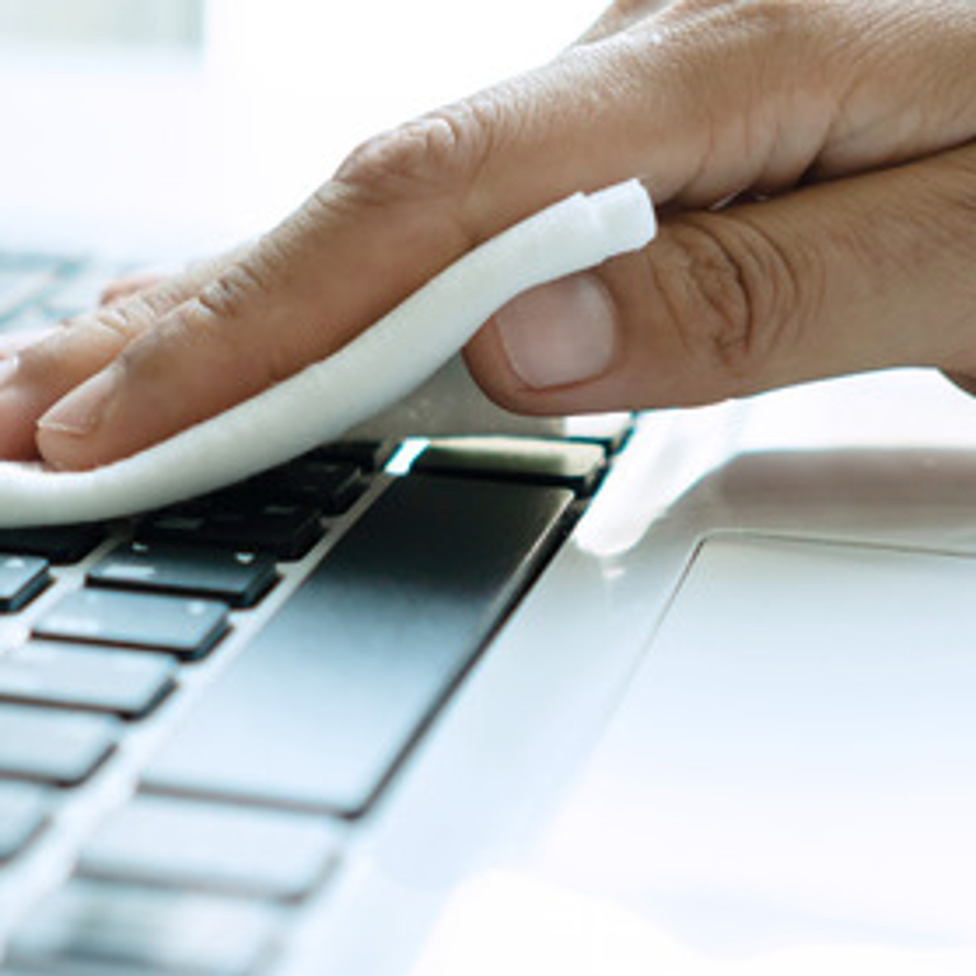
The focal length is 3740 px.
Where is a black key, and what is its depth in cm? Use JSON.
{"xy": [365, 648], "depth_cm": 32.5}
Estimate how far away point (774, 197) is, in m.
0.386
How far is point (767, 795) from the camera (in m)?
0.304
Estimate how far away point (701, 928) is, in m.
0.281
